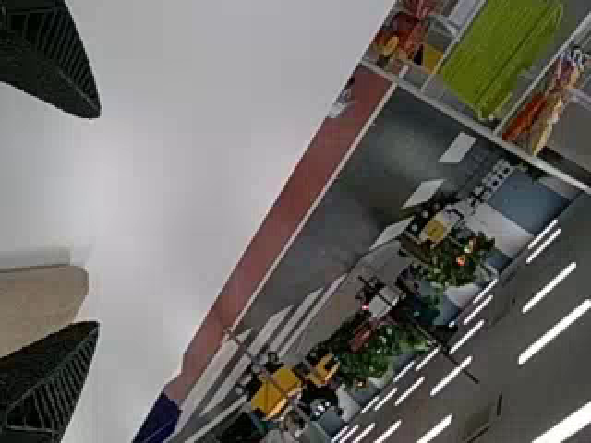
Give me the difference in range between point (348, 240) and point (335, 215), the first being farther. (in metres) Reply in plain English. Around 1.13 meters deeper.
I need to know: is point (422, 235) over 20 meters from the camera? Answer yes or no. no
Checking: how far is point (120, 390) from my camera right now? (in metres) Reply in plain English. The camera is 0.71 meters from point (120, 390).
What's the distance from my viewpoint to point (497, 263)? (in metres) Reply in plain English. 9.63 meters, roughly.
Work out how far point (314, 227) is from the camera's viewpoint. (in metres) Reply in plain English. The camera is 3.85 meters from point (314, 227).
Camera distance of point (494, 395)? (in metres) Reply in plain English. About 5.57 meters from the camera.
